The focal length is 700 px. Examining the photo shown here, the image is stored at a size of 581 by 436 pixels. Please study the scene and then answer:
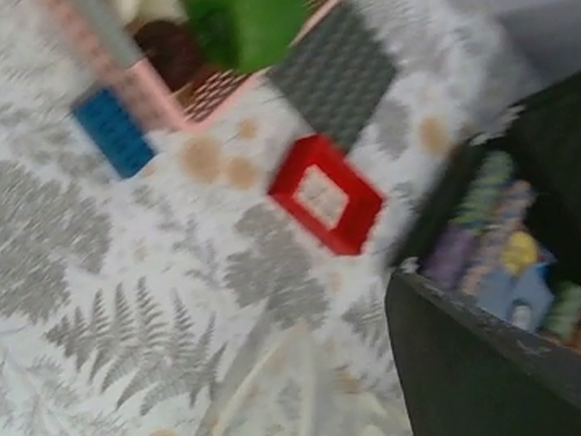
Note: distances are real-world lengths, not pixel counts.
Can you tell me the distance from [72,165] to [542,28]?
59.7cm

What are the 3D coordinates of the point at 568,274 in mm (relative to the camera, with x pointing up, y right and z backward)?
(-63, 313, -851)

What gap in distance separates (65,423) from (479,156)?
0.49m

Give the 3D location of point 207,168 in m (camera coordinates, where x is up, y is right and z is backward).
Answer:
(0.041, -0.070, -0.576)

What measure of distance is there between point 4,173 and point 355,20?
37.4 centimetres

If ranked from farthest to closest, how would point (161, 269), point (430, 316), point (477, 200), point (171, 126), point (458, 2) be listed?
point (458, 2), point (477, 200), point (161, 269), point (171, 126), point (430, 316)

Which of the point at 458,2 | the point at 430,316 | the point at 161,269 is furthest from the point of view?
the point at 458,2

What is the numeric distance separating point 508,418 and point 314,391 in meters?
0.55

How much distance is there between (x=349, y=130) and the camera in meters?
0.67

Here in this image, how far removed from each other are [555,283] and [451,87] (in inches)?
10.02

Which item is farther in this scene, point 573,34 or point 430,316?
point 573,34

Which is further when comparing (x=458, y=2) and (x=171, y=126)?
(x=458, y=2)

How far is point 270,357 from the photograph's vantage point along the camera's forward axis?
61.1cm

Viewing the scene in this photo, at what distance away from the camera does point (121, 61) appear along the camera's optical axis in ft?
1.46

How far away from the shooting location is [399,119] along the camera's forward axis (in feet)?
2.38

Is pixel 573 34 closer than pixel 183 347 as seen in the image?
No

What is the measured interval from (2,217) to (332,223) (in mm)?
306

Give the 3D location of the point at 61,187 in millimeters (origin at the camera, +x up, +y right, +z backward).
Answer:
(22, -168, -494)

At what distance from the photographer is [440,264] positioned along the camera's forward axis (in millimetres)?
693

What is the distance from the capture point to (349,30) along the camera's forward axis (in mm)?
675

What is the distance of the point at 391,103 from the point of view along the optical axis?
72.1 cm

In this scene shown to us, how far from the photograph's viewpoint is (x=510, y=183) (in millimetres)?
772

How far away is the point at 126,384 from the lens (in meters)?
0.52
